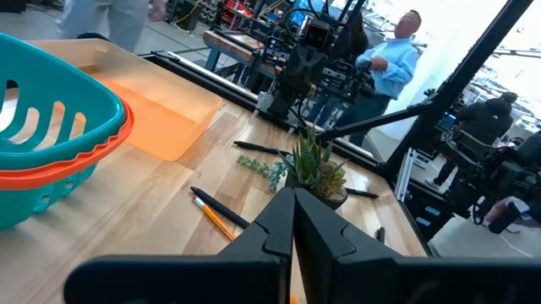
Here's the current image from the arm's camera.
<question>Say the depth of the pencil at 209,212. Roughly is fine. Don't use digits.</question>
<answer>three hundred fifty-two millimetres</answer>
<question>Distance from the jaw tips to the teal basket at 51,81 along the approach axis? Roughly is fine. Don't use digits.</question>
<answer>two hundred eleven millimetres</answer>
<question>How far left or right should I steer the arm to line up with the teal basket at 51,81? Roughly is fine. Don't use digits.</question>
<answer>two hundred fifty-four millimetres left</answer>
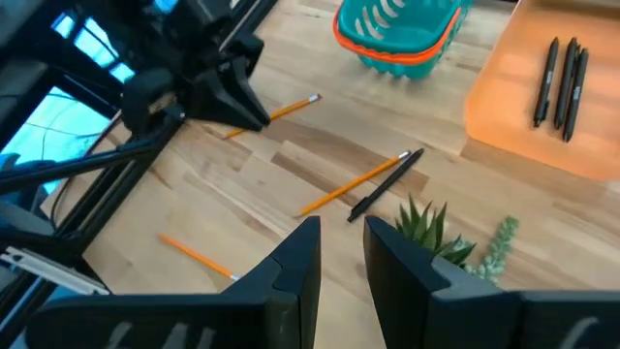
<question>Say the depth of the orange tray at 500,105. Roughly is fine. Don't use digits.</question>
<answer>four hundred thirty millimetres</answer>
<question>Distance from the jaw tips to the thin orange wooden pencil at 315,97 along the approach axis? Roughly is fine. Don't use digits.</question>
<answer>four hundred forty-seven millimetres</answer>
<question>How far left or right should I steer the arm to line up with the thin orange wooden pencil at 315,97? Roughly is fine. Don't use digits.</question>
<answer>thirteen millimetres left</answer>
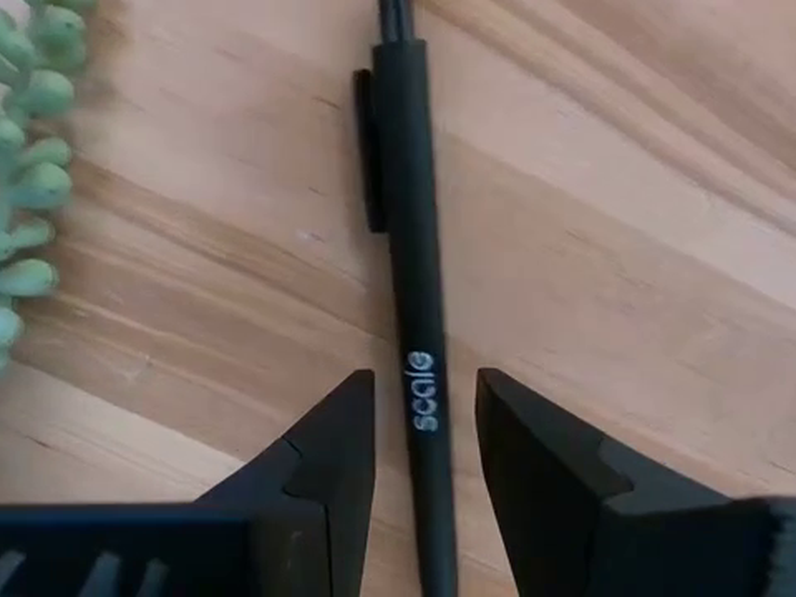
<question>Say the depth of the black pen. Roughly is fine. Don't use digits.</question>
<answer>ninety-four millimetres</answer>
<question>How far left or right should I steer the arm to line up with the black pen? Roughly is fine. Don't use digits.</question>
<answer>nine millimetres left</answer>
